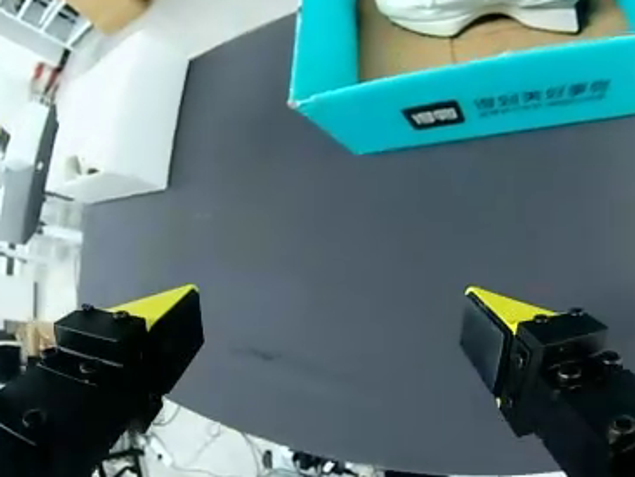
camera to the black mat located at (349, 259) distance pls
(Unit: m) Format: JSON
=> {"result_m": 0.459}
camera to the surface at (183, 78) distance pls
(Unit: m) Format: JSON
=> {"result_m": 0.695}
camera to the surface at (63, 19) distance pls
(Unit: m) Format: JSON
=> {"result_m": 3.430}
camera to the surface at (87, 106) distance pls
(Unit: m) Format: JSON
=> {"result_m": 0.673}
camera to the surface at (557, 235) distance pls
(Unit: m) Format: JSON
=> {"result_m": 0.334}
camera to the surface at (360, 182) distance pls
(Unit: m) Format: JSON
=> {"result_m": 0.464}
